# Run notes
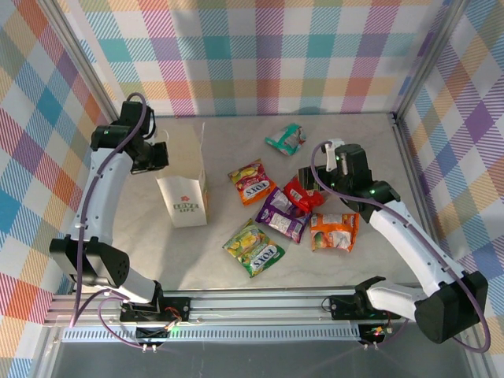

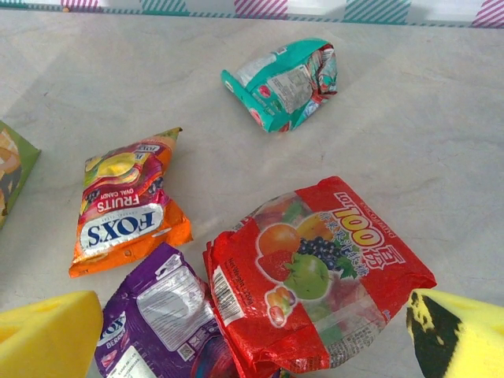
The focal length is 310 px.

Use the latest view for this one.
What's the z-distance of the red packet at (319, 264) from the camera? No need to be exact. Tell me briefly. Depth: 24cm.
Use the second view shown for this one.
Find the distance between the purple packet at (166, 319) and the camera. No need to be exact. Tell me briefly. Approximately 27cm.
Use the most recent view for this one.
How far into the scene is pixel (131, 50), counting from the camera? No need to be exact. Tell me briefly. About 49cm from the camera.
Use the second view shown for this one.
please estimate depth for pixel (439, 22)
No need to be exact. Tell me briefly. About 44cm from the camera.
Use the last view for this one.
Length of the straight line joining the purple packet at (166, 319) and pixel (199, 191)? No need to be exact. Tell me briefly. Estimated: 15cm.
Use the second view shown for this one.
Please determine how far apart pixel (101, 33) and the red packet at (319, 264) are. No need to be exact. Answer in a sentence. It comes to 53cm.
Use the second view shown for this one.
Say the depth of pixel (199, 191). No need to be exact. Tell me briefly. Approximately 36cm.
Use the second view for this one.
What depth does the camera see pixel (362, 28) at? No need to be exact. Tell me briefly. Approximately 45cm.
